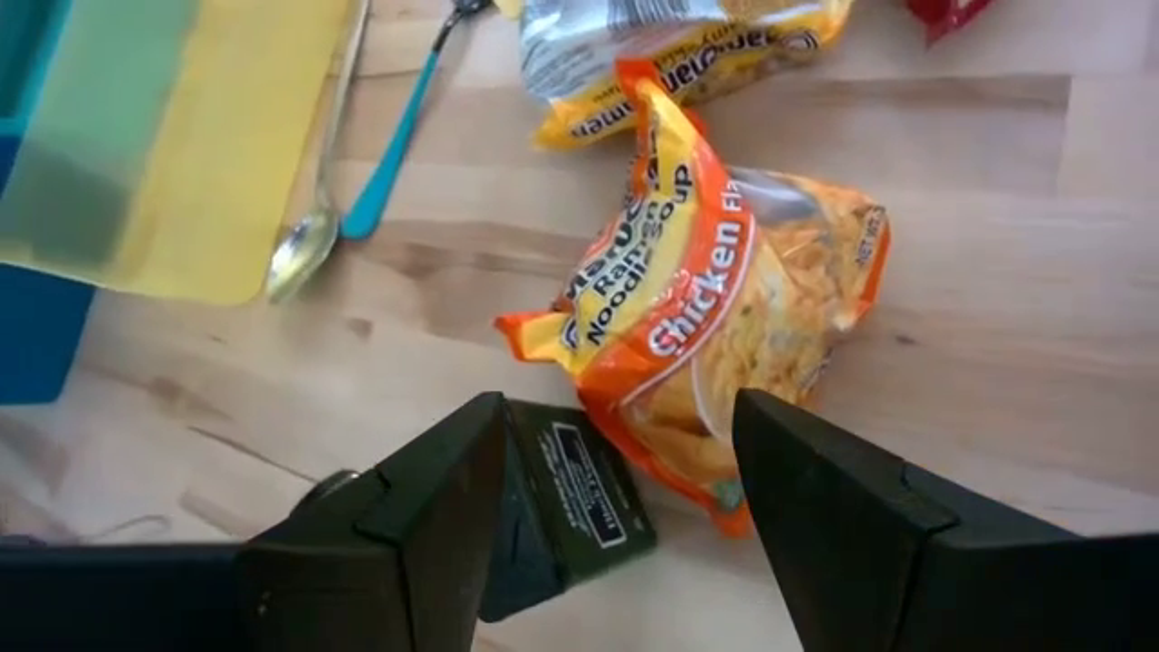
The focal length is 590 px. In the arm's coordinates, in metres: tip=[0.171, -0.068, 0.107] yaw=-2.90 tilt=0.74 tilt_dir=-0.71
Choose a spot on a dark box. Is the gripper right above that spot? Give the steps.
Dark box: pixel (571, 493)
Going straight down, the gripper lands at: (766, 440)
Gap right in the picture ~ -0.048 m
Gap up in the picture ~ -0.017 m
Picture right, in the arm's axes = (cos(yaw), sin(yaw)) = (cos(-2.90), sin(-2.90)) = (-0.971, -0.239)
Picture up, in the arm's axes = (-sin(yaw), cos(yaw)) = (0.239, -0.971)
Move = gap right * picture right + gap up * picture up = -0.048 * (-0.971, -0.239) + (-0.017) * (0.239, -0.971) = (0.043, 0.028) m
New position = tip + move = (0.171, -0.068) + (0.043, 0.028) = (0.214, -0.040) m
Distance to move = sqrt(0.043**2 + 0.028**2) = 0.051 m
Lined up (within 0.02 m)? 0.051 >= 0.02, so no
